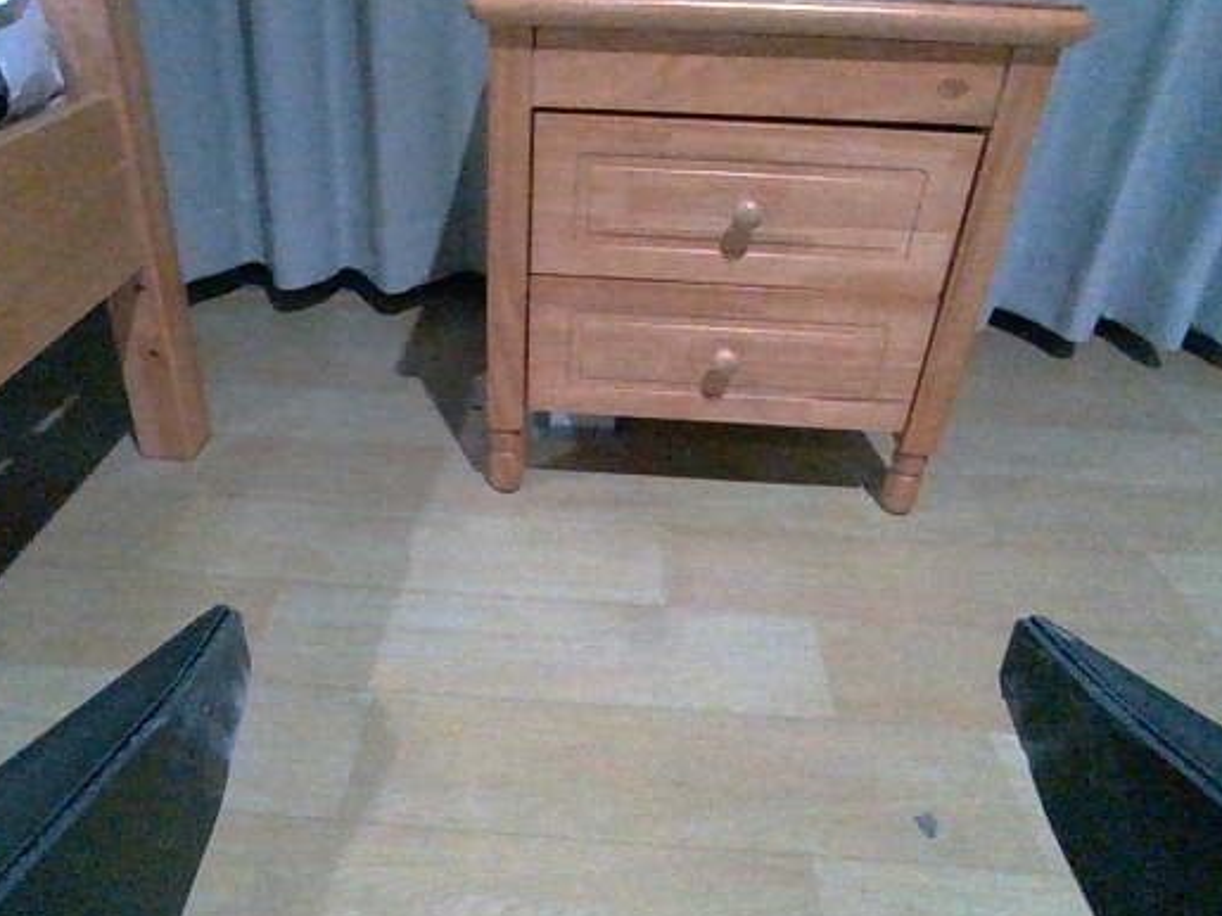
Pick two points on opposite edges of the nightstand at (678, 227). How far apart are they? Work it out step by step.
True size ≈ 43.9 cm
Endpoints: (489, 219), (1001, 241)
Size in pixels = √((1001 - 489)² + (241 - 219)²) = 512 px
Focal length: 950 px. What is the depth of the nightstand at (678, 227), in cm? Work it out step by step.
Depth = focal length × true size / size in pixels = 950 × 43.9 / 512 = 81.5 cm
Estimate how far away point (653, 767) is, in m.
0.699
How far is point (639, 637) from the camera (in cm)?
82.2
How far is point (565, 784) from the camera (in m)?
0.684
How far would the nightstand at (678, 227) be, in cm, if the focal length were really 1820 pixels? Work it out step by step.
Depth = focal length × true size / size in pixels = 1820 × 43.9 / 512 = 156.1 cm
